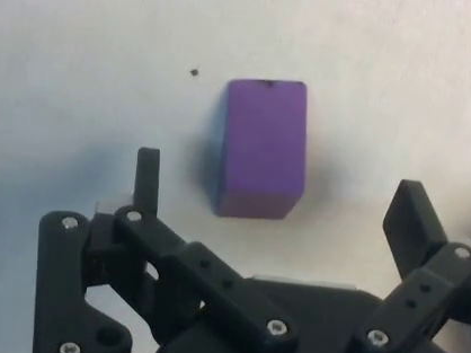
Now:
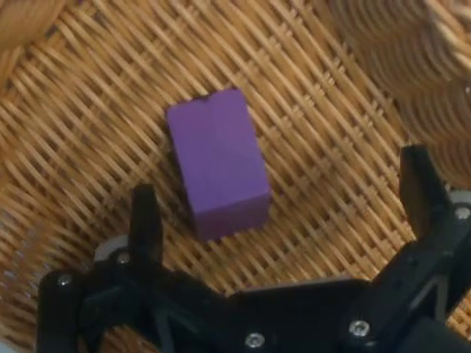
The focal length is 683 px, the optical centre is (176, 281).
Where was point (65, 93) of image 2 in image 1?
out of view
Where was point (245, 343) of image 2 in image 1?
moved
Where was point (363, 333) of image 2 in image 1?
moved
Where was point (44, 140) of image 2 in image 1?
out of view
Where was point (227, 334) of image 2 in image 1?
moved
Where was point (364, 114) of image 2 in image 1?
out of view
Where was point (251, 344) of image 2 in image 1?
moved
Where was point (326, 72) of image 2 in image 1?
out of view
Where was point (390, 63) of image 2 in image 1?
out of view
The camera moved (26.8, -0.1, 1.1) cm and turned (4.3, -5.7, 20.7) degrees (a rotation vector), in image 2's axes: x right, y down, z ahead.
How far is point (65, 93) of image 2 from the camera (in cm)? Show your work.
Match in image 1: out of view, so can't triangulate
Depth ≈ 26.0 cm
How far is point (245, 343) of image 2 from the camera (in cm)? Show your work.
Match in image 1: it moved, so can't triangulate
Depth ≈ 13.4 cm
